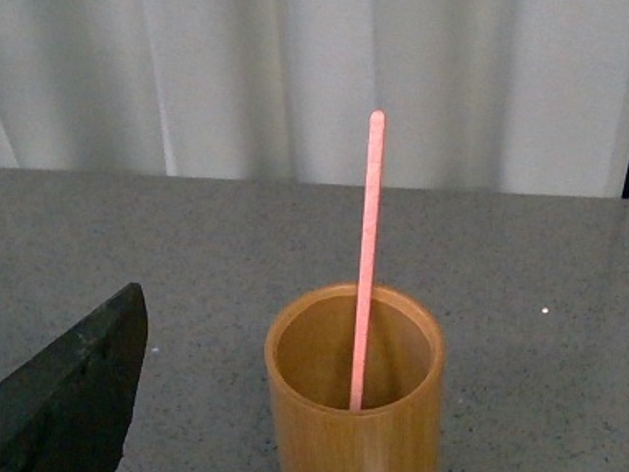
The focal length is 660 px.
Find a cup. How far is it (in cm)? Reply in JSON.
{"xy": [357, 467], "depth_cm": 27.3}
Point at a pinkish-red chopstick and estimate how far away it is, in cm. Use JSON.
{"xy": [375, 147], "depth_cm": 30.4}
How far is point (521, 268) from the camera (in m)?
0.538
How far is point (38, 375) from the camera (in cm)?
7.8
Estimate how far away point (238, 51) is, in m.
0.604
